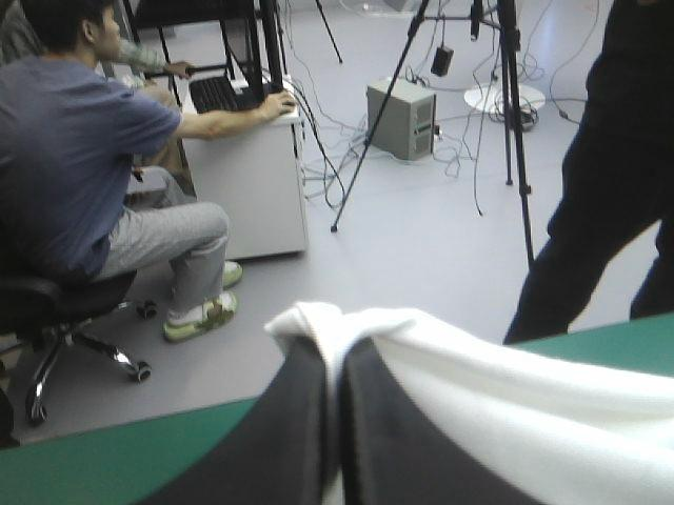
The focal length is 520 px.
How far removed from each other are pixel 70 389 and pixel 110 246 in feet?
1.98

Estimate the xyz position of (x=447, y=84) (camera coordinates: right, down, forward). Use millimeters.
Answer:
(777, -968, 3554)

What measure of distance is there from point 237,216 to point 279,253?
0.29 metres

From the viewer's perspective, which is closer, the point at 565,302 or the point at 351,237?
the point at 565,302

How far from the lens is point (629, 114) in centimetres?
90.7

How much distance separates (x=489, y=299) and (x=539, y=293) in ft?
2.19

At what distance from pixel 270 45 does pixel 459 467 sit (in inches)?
78.59

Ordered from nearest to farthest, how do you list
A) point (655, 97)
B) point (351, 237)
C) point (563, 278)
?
point (655, 97) < point (563, 278) < point (351, 237)

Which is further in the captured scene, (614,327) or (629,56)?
(629,56)

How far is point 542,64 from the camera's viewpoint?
141.77 inches

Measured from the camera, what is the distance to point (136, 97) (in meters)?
1.26

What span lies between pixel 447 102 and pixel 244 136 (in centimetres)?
191.7

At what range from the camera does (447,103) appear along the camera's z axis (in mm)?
3301

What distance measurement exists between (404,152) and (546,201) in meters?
0.73

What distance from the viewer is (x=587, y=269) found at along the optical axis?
1120 millimetres

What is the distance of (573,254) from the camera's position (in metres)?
1.11

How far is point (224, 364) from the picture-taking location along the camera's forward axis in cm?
167.0

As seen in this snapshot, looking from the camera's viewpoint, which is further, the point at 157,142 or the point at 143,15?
the point at 143,15

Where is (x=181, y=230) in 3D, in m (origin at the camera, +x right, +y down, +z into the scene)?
(-0.430, 0.012, 1.486)

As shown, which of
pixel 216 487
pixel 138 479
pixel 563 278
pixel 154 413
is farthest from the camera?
pixel 154 413

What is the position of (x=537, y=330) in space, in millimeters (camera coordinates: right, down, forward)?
(490, 250, 1254)

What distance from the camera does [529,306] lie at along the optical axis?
124.4 cm

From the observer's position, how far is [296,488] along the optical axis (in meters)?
0.06
